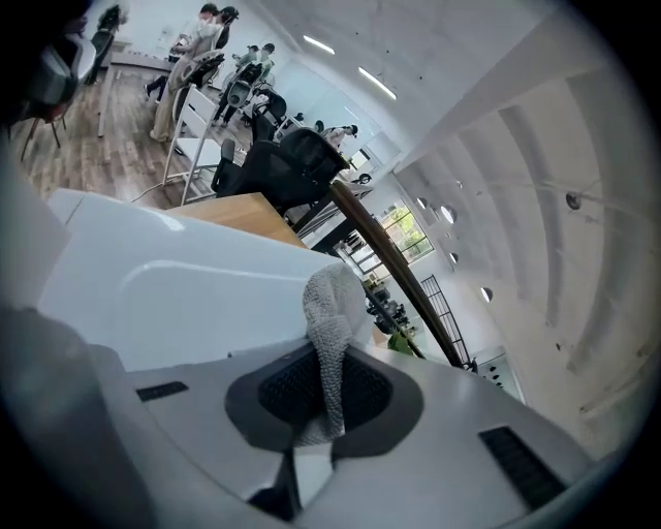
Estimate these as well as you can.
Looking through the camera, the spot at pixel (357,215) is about 636 mm away.
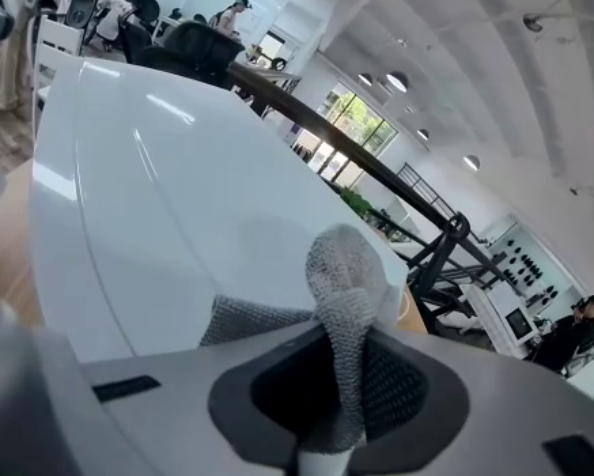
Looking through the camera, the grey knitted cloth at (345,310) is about 96 mm away.
